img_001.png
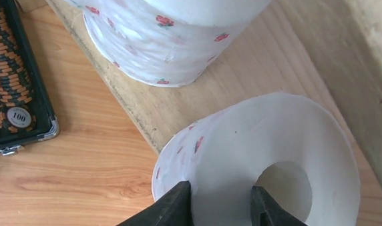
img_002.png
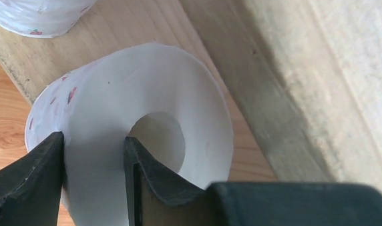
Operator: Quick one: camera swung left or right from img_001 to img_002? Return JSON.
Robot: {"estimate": "right"}
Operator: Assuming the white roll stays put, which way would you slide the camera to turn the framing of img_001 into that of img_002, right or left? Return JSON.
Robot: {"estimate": "right"}
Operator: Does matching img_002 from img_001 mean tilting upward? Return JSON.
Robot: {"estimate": "no"}
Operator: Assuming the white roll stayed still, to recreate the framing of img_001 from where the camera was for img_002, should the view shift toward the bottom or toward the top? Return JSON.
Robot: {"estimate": "toward the top"}
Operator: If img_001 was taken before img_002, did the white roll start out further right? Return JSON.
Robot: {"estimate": "yes"}
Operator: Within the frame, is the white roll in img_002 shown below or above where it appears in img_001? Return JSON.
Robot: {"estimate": "above"}
